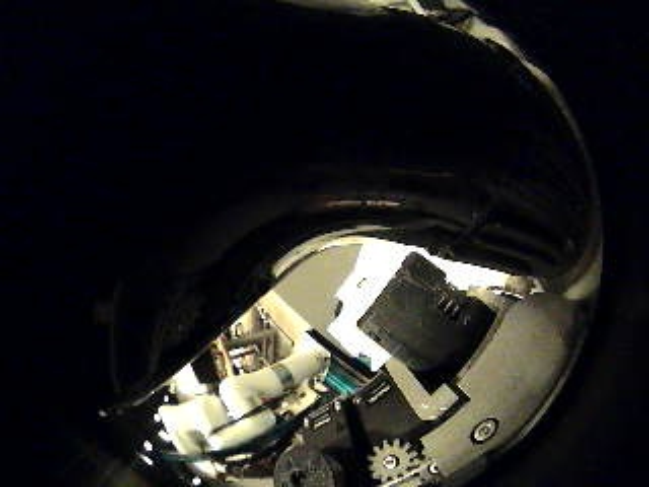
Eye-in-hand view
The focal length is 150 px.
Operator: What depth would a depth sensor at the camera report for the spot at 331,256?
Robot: 36.5 centimeters, roughly.
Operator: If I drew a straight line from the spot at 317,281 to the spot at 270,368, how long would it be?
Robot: They're about 30.7 centimeters apart.
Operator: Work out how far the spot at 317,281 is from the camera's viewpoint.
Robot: Around 39.5 centimeters.
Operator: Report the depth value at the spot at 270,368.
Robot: Roughly 35.5 centimeters from the viewpoint.
